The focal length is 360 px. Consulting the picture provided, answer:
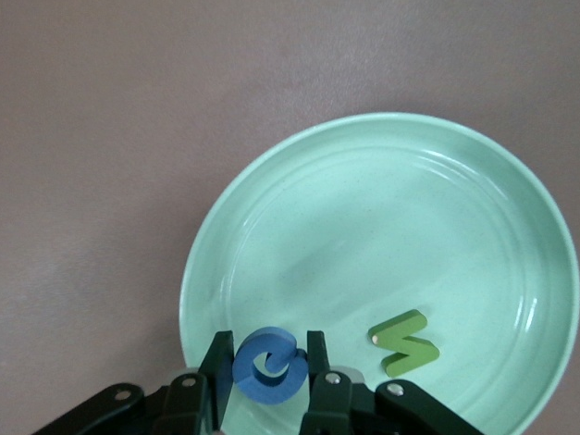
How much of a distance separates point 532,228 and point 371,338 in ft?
0.329

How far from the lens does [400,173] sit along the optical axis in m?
0.187

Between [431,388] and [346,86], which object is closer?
[346,86]

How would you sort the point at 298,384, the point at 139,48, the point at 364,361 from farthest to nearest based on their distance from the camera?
the point at 364,361 → the point at 139,48 → the point at 298,384

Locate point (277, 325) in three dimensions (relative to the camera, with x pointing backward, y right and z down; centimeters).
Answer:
(-19.8, -0.7, 6.0)

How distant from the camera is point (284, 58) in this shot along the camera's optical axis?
18.3 cm

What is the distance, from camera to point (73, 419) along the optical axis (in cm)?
9.7

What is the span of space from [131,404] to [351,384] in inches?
2.63

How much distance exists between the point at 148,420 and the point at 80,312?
0.397 feet

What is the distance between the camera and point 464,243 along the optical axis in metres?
0.193

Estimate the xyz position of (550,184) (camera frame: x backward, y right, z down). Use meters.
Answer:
(-0.194, 0.144, -0.018)

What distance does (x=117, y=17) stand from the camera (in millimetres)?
178

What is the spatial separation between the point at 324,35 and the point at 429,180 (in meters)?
0.092

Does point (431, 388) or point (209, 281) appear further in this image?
point (431, 388)

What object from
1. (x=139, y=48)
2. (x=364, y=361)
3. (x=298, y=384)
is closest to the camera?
(x=298, y=384)

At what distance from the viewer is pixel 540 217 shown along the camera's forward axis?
17.3cm

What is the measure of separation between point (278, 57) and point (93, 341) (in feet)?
0.610

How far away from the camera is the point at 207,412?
0.356ft

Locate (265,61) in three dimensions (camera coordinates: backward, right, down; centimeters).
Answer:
(-18.3, -1.3, -8.0)

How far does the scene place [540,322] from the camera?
0.186 m

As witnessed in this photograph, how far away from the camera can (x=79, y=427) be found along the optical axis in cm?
9.4

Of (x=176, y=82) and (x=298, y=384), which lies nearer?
(x=298, y=384)

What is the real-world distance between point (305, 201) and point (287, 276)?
0.042m
